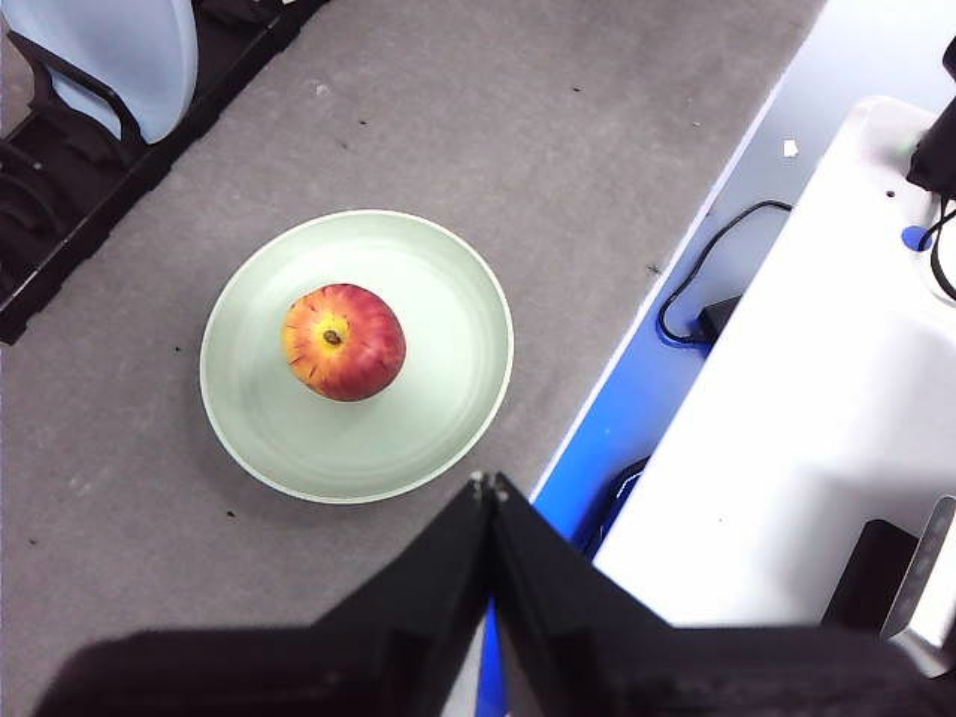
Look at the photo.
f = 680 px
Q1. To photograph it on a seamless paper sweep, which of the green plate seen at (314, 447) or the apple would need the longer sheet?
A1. The green plate

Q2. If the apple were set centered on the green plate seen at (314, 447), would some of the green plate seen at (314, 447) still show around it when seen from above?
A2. Yes

